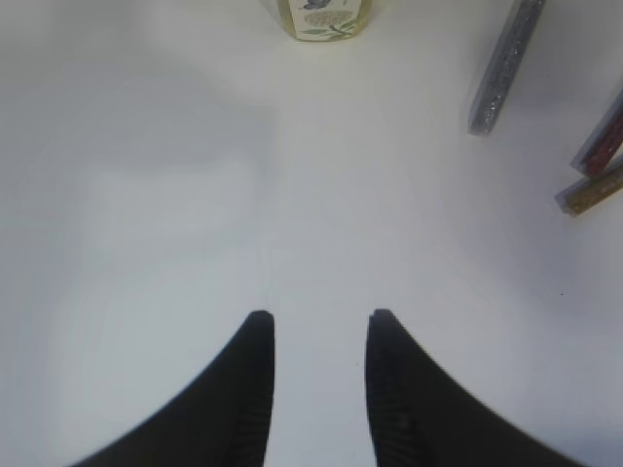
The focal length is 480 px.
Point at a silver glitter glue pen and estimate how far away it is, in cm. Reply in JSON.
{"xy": [481, 107], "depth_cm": 32.9}
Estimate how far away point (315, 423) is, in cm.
34.8
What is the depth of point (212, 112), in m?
0.341
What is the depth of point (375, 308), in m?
0.343
